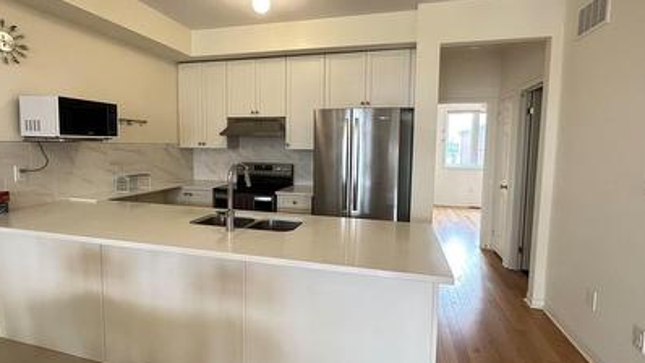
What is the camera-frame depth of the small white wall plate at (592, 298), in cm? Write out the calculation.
Opposite edges: (593, 287), (592, 312)
Physical size across the view ≈ 16.6 cm
Apparent size = √((593 - 592)² + (312 - 287)²) = 25 px
Focal length ≈ 340 px
Distance from the camera = focal length × physical size / apparent size = 340 × 16.6 / 25 = 225.8 cm
